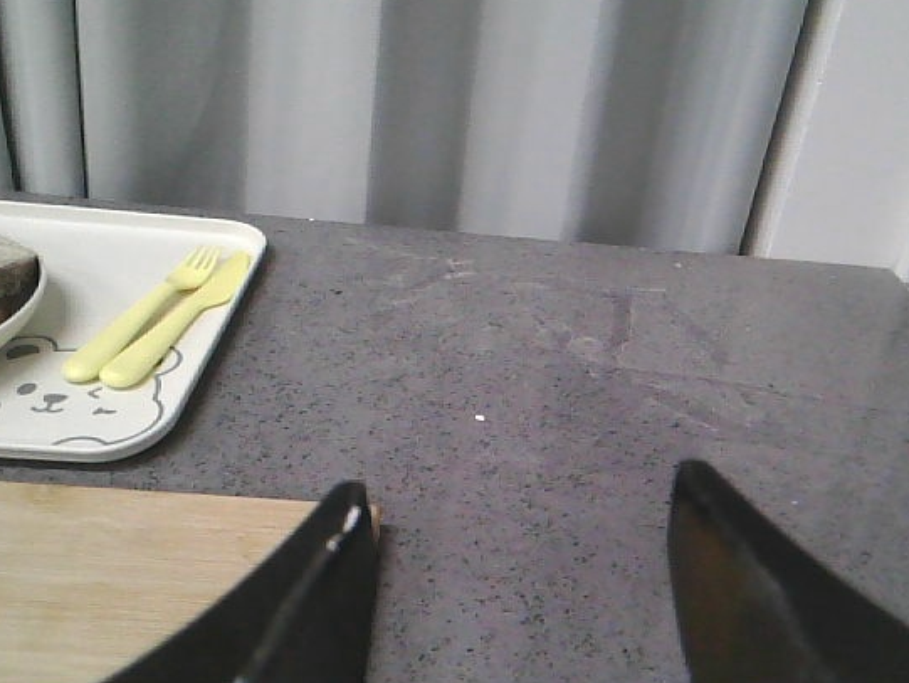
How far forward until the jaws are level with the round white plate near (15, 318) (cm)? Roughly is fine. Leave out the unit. 33
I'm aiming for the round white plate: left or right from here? left
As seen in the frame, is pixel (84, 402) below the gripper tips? no
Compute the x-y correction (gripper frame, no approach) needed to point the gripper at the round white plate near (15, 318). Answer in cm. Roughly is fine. 28 to the left, 10 down
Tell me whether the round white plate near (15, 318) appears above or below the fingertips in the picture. above
